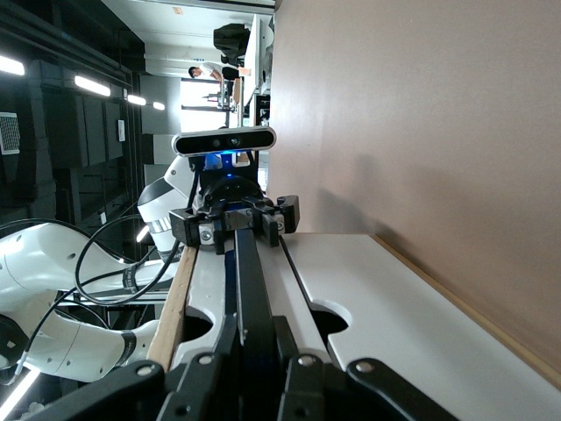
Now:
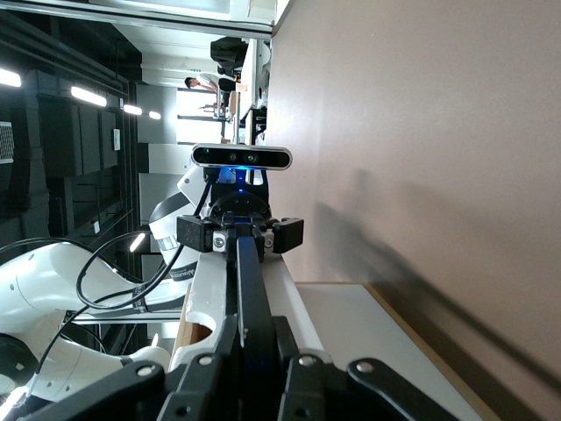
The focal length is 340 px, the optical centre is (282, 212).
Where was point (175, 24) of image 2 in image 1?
[176, 0]
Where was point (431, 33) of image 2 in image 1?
out of view
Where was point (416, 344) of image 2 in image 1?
[426, 280]
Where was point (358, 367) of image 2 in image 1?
on the gripper
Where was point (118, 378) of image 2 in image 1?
on the gripper
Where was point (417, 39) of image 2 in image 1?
out of view
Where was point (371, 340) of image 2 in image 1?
[378, 275]
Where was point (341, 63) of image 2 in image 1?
[345, 16]
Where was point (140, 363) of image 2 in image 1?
on the gripper
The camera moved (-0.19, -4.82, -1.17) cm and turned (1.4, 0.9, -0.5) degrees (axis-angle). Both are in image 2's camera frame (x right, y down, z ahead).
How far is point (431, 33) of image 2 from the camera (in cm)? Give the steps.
Match in image 1: out of view, so can't triangulate
Depth by eye: about 28.4 cm
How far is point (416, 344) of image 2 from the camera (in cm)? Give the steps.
Match in image 1: (426, 280)
Lens distortion: small
With the camera's turn undone = (426, 280) rotated by (-1.4, -0.9, 0.5) degrees = (420, 289)
Disparity in y = 289 - 344 = -55 px
Pixels from centre = 289 - 212 = 77 px
Depth = (focal length * move down - pixels from centre * move ahead) / disparity = (340 * (-4.82) - 77 * (-1.17)) / (-55) = (-1638.8 - (-90.09)) / (-55) = -1548.71 / (-55) = 28.2 cm
